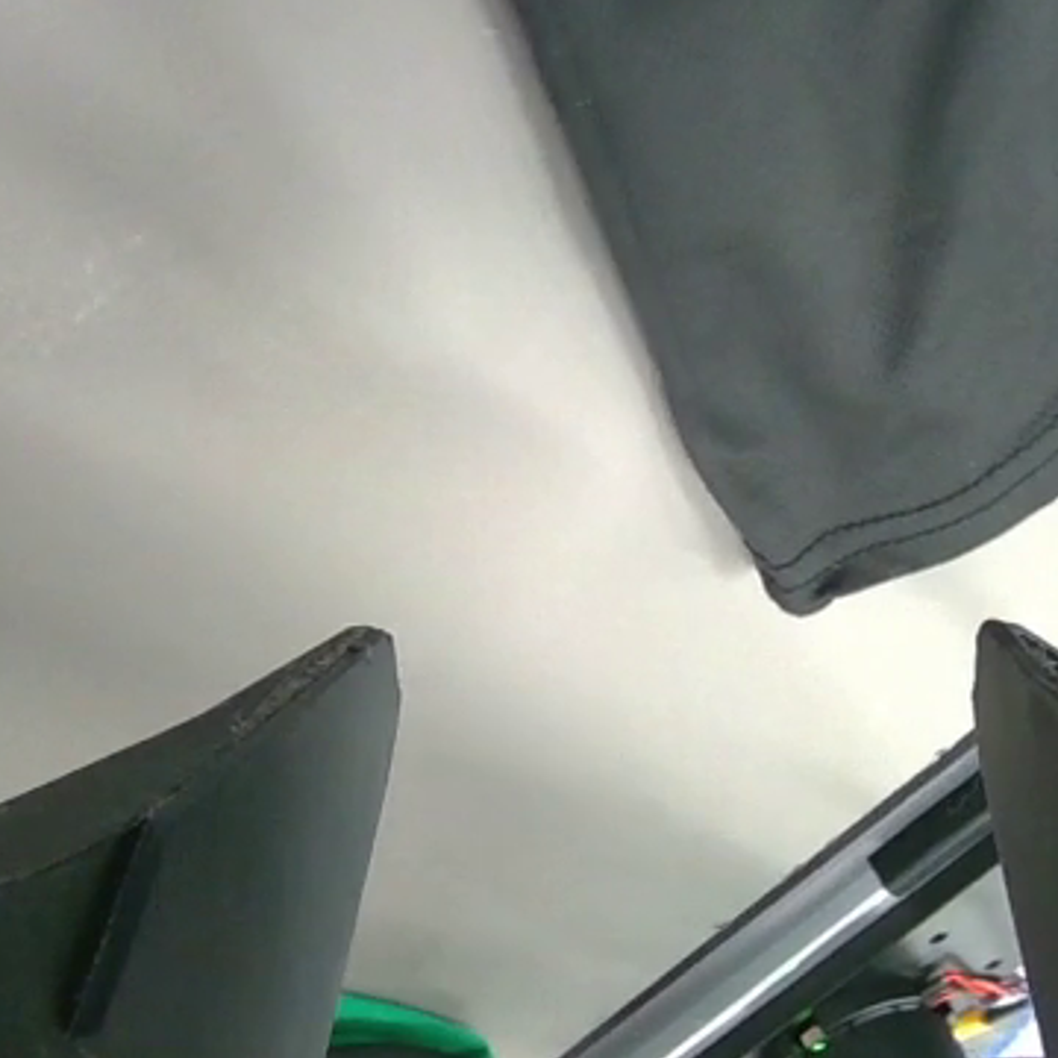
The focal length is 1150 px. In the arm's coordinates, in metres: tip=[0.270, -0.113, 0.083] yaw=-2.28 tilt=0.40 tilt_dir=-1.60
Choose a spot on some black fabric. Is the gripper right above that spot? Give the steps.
Black fabric: pixel (994, 124)
Going straight down, the gripper lands at: (557, 388)
Error right in the picture ≈ 0.073 m
Error up in the picture ≈ 0.044 m
Picture right, in the arm's axes = (cos(yaw), sin(yaw)) = (cos(-2.28), sin(-2.28)) = (-0.651, -0.759)
Picture up, in the arm's axes = (-sin(yaw), cos(yaw)) = (0.759, -0.651)
Move = error right × picture right + error up × picture up = 0.073 × (-0.651, -0.759) + 0.044 × (0.759, -0.651) = (-0.014, -0.084) m
Goal = tip + move = (0.270, -0.113) + (-0.014, -0.084) = (0.256, -0.197) m
Length of the move = √((-0.014)² + (-0.084)²) = 0.085 m
Lined up (within 0.02 m)? 0.085 ≥ 0.02, so no
